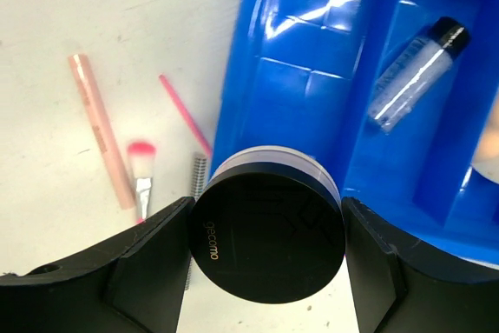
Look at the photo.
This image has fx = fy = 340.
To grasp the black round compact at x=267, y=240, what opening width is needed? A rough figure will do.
6 cm.
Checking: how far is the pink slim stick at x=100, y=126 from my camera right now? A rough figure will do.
27 cm.
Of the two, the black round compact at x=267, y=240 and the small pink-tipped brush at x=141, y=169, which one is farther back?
The small pink-tipped brush.
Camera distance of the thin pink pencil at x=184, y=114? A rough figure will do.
28 cm.
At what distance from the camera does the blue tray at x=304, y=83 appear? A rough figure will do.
28 cm.
